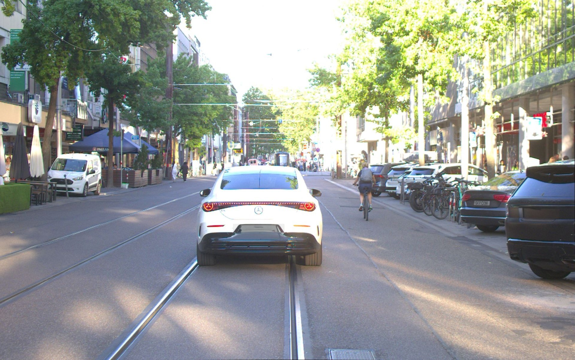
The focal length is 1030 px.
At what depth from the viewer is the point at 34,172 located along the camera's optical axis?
118ft

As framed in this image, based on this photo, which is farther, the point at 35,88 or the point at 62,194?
the point at 35,88

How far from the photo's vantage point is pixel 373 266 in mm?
15296

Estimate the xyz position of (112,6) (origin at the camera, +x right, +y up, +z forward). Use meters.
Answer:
(-7.27, 7.07, 43.00)

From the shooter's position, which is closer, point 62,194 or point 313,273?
point 313,273

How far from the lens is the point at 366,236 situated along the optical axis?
21.6 metres

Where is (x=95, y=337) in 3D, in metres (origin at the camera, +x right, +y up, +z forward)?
(-1.68, -1.41, 9.06)

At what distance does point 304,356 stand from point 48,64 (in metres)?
36.2

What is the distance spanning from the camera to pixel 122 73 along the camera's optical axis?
55626mm

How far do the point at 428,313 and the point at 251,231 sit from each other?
365 centimetres

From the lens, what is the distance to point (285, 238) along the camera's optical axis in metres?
13.7

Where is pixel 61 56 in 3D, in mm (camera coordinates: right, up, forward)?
(-8627, 4567, 39557)

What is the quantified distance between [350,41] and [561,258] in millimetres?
45297

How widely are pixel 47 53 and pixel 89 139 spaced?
718 inches

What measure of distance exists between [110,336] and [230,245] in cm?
479

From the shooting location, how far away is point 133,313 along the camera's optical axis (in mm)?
10489

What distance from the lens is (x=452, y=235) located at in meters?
24.2

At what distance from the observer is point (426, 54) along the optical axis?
4140 centimetres

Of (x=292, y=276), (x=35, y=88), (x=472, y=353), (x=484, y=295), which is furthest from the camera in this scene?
(x=35, y=88)

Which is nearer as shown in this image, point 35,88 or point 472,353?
point 472,353

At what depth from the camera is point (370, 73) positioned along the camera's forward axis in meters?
56.0

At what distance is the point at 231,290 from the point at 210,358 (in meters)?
4.10

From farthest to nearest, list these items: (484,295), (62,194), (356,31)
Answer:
(356,31) > (62,194) > (484,295)
